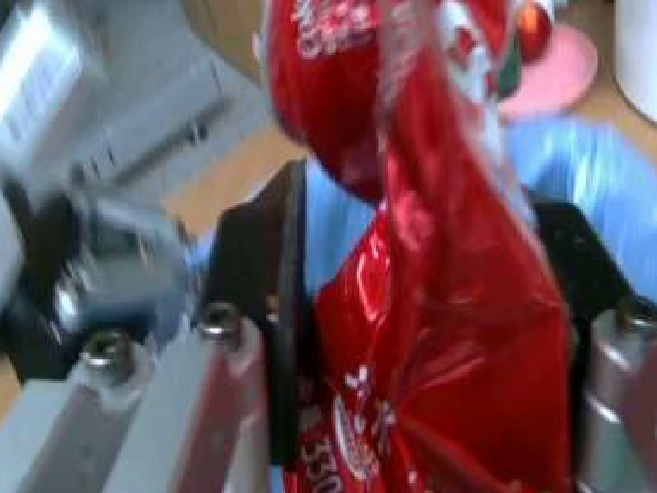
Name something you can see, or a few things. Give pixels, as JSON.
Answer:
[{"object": "red can", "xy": [411, 280]}]

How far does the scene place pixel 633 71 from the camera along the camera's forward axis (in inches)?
30.11

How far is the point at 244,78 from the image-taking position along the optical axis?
1.133 metres

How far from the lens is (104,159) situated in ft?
3.164

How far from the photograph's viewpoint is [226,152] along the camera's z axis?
98.5 centimetres

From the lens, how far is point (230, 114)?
3.473 feet

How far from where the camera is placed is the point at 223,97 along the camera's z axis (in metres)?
1.097

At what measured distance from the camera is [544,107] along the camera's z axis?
2.667ft

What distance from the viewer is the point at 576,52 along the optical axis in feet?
2.805
